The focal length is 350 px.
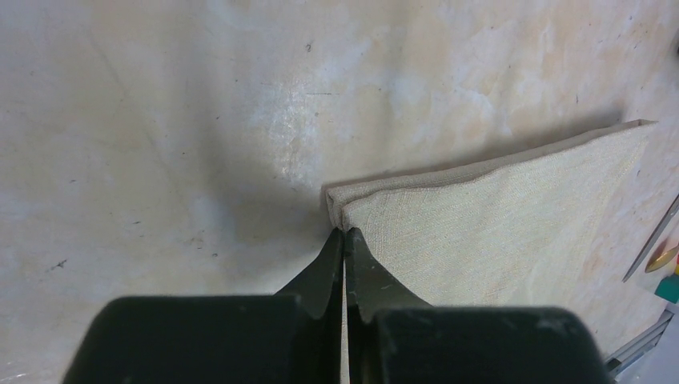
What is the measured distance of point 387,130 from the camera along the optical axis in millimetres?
145

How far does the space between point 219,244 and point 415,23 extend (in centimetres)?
11.1

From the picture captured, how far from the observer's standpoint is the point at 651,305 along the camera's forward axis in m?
0.530

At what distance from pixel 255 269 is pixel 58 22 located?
0.097 metres

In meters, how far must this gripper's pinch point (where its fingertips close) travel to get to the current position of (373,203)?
0.019

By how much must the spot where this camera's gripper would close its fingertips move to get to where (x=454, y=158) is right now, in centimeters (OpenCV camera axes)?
(5.5, -3.6, 2.4)

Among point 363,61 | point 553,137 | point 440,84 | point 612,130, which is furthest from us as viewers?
point 612,130

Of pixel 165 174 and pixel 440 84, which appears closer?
pixel 165 174

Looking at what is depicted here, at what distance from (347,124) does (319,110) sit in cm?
1.4

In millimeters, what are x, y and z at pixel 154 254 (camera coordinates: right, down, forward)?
(-64, 21, 115)

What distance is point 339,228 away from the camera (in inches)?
5.89

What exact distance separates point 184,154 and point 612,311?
53.3cm

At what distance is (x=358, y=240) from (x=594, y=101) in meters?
0.198

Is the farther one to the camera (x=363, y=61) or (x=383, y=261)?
(x=383, y=261)

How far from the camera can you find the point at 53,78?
0.281 feet

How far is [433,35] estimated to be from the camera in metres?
0.139

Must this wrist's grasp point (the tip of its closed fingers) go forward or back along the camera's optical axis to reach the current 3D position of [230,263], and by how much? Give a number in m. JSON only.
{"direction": "back", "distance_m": 0.018}

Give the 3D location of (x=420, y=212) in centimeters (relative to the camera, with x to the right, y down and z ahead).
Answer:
(3.8, 1.0, 17.2)

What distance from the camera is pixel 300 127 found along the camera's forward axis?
0.125 m

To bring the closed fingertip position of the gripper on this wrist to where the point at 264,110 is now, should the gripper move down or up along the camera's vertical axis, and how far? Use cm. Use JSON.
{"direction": "up", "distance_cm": 4.7}

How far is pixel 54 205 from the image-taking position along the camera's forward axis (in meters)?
0.096

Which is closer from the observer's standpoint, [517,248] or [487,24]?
[487,24]

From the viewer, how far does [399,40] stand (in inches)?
5.19

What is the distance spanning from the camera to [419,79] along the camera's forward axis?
14.4cm

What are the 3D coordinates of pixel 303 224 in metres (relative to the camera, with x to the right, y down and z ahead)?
(-0.017, 0.013, 0.141)

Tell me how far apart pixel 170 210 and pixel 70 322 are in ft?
0.155

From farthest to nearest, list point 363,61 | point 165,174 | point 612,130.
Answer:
1. point 612,130
2. point 363,61
3. point 165,174
